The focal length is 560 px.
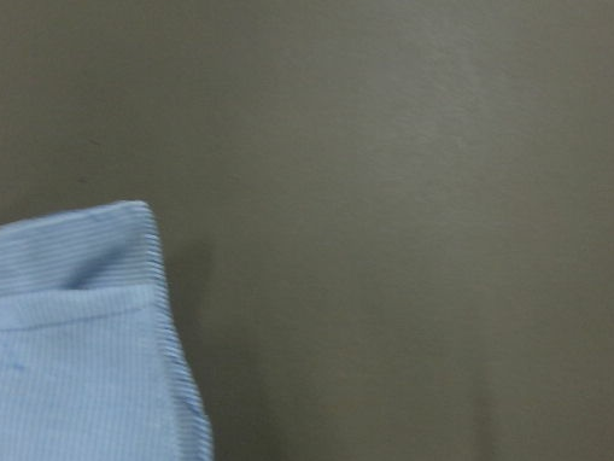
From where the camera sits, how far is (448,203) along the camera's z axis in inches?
11.31

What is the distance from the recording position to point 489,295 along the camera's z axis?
0.28m

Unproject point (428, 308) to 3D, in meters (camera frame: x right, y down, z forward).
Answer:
(0.060, 0.039, 0.274)

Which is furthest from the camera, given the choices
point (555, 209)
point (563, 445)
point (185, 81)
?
point (185, 81)

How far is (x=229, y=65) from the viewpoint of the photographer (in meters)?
0.31

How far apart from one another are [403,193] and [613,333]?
0.12 metres

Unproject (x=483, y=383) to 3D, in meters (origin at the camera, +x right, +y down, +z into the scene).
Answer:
(0.085, 0.074, 0.265)

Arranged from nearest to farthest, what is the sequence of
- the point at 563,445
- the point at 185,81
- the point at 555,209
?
the point at 563,445, the point at 555,209, the point at 185,81

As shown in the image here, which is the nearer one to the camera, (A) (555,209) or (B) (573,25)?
(A) (555,209)

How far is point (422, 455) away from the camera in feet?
0.84

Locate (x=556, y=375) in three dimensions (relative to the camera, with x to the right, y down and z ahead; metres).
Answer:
(0.121, 0.070, 0.265)

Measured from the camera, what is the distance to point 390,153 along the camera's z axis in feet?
0.96

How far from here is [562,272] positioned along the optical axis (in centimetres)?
27.7

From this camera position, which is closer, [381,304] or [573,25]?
[381,304]

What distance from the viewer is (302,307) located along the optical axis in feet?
0.90

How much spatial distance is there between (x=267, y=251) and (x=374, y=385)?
0.277 feet

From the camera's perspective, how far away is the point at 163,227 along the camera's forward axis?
286mm

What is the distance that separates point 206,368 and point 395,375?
0.297ft

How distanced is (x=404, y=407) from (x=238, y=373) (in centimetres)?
8.1

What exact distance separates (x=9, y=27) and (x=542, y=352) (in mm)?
333

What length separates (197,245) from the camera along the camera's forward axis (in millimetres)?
283

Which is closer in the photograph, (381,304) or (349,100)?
(381,304)

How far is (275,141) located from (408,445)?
0.545ft
